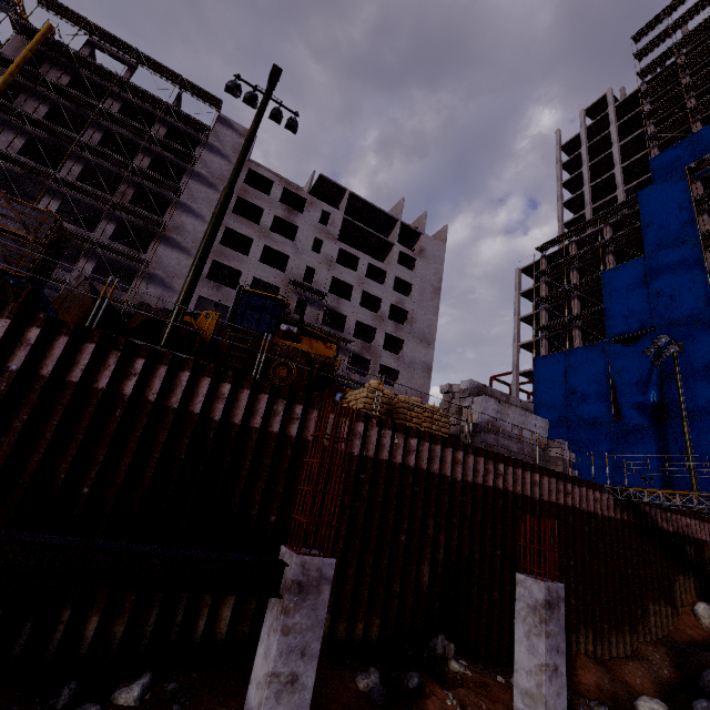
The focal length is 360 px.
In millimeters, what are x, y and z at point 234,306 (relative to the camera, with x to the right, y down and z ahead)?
(-4543, -1821, 13398)

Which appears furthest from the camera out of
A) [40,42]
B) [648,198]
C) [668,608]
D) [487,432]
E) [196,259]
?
[648,198]

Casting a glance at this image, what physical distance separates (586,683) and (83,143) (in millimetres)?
45231

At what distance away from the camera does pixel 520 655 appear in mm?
6555

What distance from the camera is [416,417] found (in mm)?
12820

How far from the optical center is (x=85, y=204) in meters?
29.9

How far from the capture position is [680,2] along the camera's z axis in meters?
46.2

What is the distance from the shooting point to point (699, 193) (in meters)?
33.8

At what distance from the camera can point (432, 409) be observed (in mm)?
12422

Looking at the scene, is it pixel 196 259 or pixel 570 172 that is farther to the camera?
pixel 570 172

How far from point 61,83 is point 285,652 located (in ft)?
142

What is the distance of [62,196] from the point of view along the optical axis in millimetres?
29188

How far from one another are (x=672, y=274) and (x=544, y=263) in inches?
656

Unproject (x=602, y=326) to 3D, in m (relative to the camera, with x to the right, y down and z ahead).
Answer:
(27.48, -3.14, 39.34)

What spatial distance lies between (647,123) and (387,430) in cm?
5935

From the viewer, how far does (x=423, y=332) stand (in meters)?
44.8

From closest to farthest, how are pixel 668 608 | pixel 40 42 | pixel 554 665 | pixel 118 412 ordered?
pixel 554 665 → pixel 118 412 → pixel 668 608 → pixel 40 42

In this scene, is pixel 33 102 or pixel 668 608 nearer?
pixel 668 608

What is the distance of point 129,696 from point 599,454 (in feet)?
122

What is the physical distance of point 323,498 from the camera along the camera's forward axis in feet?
31.7

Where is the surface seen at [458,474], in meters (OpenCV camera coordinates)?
(3.48, 4.00, 11.91)

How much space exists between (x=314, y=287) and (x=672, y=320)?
106 feet
